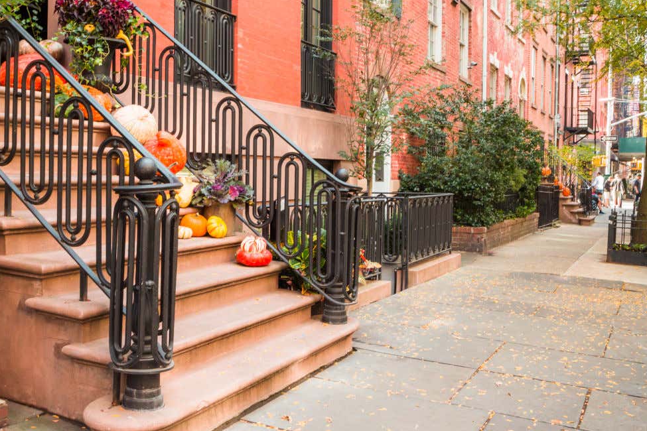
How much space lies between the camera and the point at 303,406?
13.7ft

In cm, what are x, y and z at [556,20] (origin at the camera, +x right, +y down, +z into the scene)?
(680, -571, 1850)

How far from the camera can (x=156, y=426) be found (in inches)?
128

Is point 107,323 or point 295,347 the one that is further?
point 295,347

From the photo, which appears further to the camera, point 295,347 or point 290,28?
point 290,28

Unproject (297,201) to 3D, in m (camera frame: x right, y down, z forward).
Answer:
(-0.24, -0.12, 5.74)

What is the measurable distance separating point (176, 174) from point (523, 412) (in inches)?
143

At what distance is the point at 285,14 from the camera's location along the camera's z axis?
896 cm

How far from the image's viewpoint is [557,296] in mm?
8348

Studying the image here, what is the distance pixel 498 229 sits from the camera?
13338 mm

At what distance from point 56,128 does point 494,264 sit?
787 cm

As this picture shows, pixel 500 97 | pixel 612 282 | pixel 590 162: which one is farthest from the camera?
pixel 590 162

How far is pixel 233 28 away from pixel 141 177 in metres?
5.34

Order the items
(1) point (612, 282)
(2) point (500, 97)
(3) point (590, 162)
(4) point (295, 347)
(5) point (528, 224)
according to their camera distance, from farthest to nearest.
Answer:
1. (3) point (590, 162)
2. (2) point (500, 97)
3. (5) point (528, 224)
4. (1) point (612, 282)
5. (4) point (295, 347)

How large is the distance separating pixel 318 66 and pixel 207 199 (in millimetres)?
5268

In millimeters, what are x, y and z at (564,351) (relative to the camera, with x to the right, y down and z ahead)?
(2135, 1208, 5702)

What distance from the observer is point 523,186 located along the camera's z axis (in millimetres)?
16280

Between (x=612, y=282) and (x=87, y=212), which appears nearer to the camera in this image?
(x=87, y=212)

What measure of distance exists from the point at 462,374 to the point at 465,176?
7.43 metres

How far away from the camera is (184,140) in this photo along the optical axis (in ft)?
22.9

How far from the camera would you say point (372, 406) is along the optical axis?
4206 mm

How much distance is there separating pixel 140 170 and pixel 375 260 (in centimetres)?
522

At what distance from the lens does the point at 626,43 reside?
1973 cm
